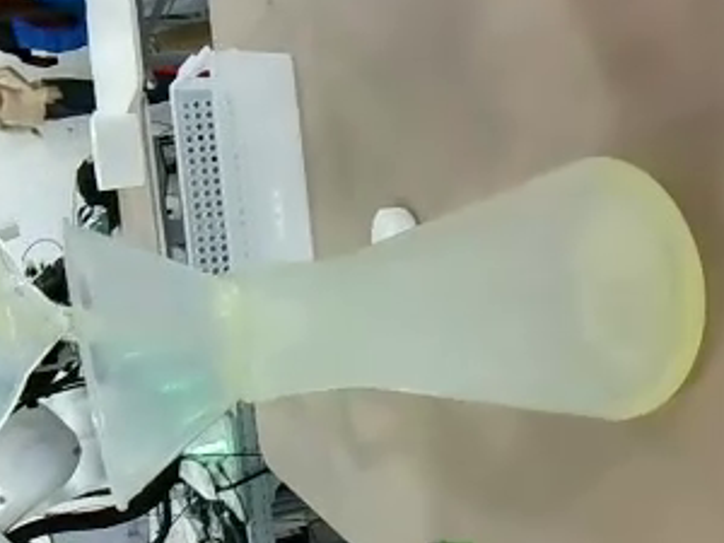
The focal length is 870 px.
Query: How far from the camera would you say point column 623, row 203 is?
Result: Estimated at 31.8 cm.
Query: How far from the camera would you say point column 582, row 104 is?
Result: Estimated at 37.7 cm.
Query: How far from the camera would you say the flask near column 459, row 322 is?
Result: Estimated at 29.2 cm.
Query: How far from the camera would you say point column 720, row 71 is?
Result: Estimated at 29.5 cm.
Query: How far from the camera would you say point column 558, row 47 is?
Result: Estimated at 38.6 cm.
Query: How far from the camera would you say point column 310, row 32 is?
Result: Estimated at 69.3 cm.
